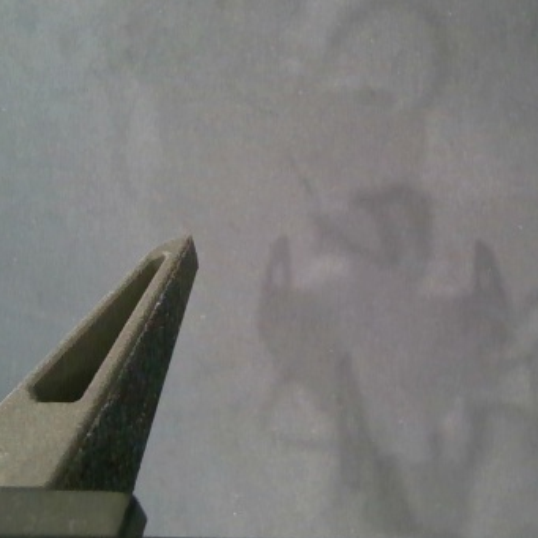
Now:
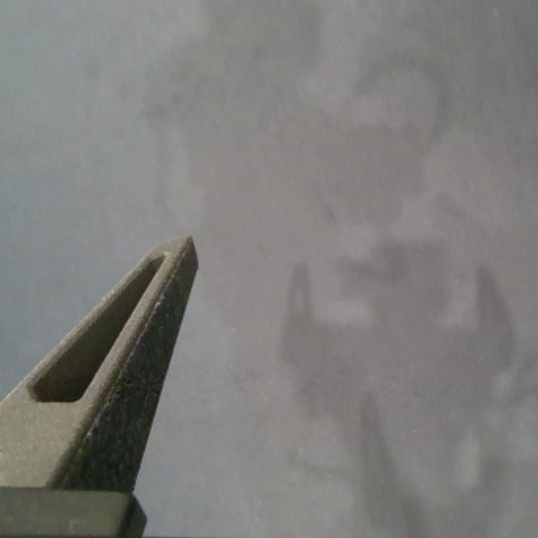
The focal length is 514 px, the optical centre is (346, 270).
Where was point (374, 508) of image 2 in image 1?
[358, 500]
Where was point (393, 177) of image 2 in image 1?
[378, 146]
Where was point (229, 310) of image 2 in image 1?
[197, 294]
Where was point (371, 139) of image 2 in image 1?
[353, 103]
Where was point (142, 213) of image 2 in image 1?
[95, 187]
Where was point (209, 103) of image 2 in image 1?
[167, 59]
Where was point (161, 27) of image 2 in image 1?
out of view
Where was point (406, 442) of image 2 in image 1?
[391, 432]
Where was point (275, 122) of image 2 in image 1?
[244, 82]
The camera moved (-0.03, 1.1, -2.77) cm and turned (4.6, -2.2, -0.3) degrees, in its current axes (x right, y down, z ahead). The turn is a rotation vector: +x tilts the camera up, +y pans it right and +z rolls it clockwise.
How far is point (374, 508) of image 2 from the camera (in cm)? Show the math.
In image 1: (358, 500)
Lens distortion: small
Corrected for the turn = (358, 500) rotated by (-4.6, 2.2, 0.3) degrees = (377, 552)
Disparity in y = 552 - 508 = 44 px
Pixels from centre = 552 - 270 = 282 px
Depth = (focal length × move down - pixels from centre × move ahead) / disparity = (514 × 1.1 - 282 × (-2.77)) / 44 = (565.4 - (-781.14)) / 44 = 1346.54 / 44 = 30.6 cm
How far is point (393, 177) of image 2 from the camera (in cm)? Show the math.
In image 1: (378, 146)
Lens distortion: small
Corrected for the turn = (378, 146) rotated by (-4.6, 2.2, 0.3) degrees = (398, 189)
Disparity in y = 189 - 177 = 12 px
Pixels from centre = 189 - 270 = -81 px
Depth = (focal length × move down - pixels from centre × move ahead) / disparity = (514 × 1.1 - (-81) × (-2.77)) / 12 = (565.4 - 224.37) / 12 = 341.03 / 12 = 28.4 cm
